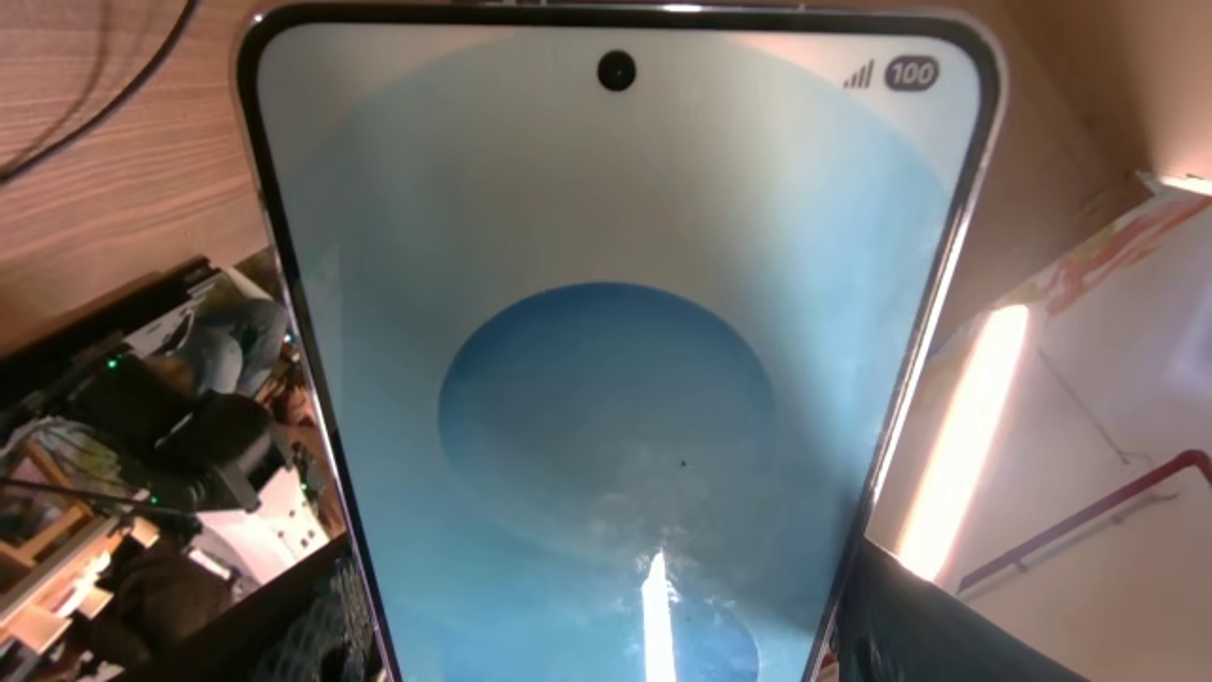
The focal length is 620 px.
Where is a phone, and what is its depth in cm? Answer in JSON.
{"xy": [616, 207], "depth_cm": 6.2}
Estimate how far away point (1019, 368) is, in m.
2.489
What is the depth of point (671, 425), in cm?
7.4
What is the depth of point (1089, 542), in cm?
202.5
